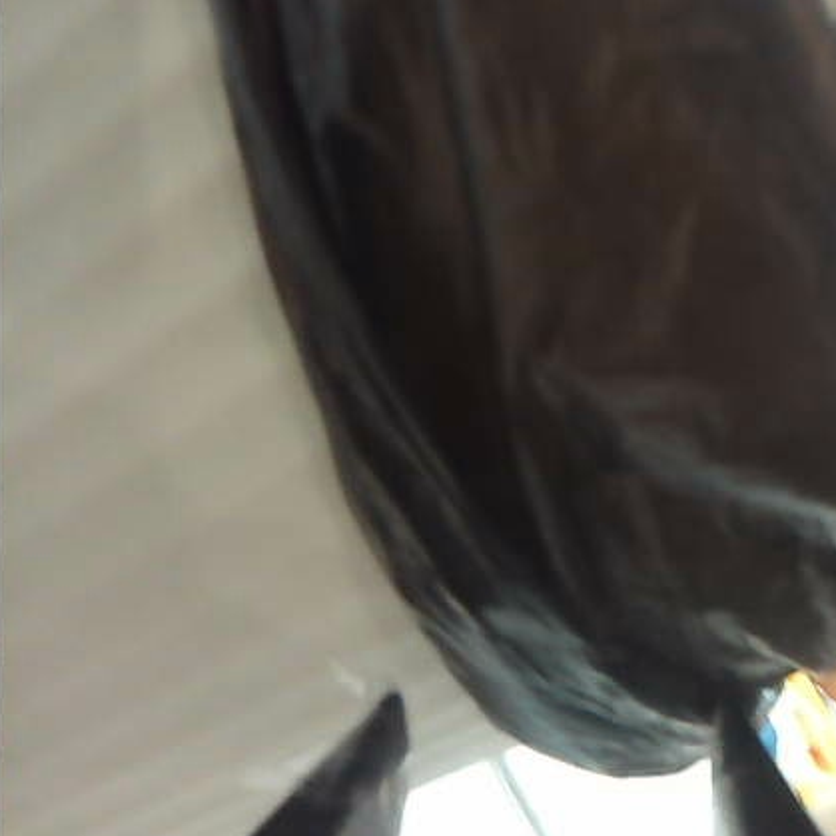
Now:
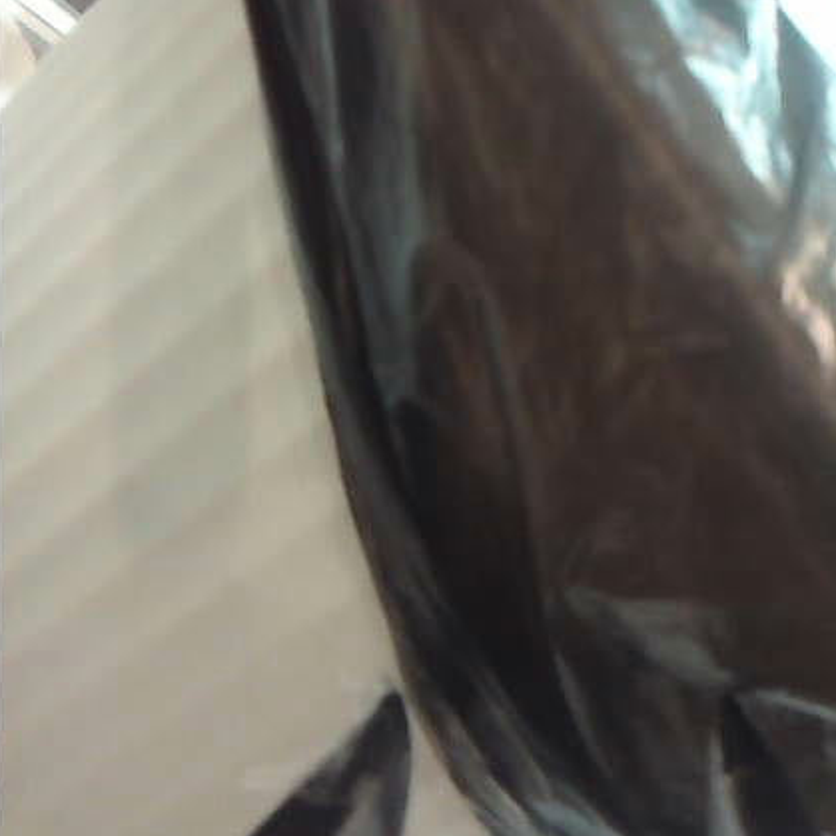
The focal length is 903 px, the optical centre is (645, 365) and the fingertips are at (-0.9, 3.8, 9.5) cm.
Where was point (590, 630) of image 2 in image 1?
[557, 421]
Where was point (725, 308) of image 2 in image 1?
out of view
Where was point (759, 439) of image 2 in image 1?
[777, 178]
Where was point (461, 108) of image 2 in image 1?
out of view
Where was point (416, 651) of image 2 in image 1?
[353, 443]
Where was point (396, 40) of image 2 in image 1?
out of view
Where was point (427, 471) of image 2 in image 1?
[366, 224]
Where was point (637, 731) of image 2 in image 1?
[603, 538]
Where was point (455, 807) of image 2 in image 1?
[398, 617]
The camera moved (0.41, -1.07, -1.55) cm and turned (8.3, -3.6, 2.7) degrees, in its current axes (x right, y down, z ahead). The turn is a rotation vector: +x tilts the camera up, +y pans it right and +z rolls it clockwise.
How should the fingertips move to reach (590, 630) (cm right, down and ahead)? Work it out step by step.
Match in image 1: (557, 421)
Lens distortion: small
Without the rotation = (557, 421) rotated by (-8.3, 3.6, -2.7) degrees = (619, 557)
Parallax in y = 557 - 630 = -73 px
Pixels from centre = 557 - 365 = 192 px
Depth = (focal length * move down - pixels from centre * move ahead) / parallax = (903 * (-1.07) - 192 * (-1.55)) / (-73) = (-966.21 - (-297.6)) / (-73) = -668.61 / (-73) = 9.2 cm
Right of the camera = (x - centre x) * depth / focal length = (590 - 645) * 9.2 / 903 = -0.6 cm
Down from the camera = (y - centre y) * depth / focal length = (630 - 365) * 9.2 / 903 = 2.7 cm
Offset = (right, down, depth) - fingertips = (-0.6, 2.7, 9.2) - (-0.9, 3.8, 9.5) = (0.3, -1.1, -0.3) cm
Between the fingers? maybe
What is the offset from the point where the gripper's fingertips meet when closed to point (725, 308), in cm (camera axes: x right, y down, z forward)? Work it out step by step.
Match in image 1: out of view, so can't triangulate
Estimated depth ~ 8.4 cm
Right of the camera = (x - centre x) * depth / focal length = (725 - 645) * 8.4 / 903 = 0.7 cm
Down from the camera = (y - centre y) * depth / focal length = (308 - 365) * 8.4 / 903 = -0.5 cm
Offset = (right, down, depth) - fingertips = (0.7, -0.5, 8.4) - (-0.9, 3.8, 9.5) = (1.6, -4.3, -1.1) cm
Between the fingers? no
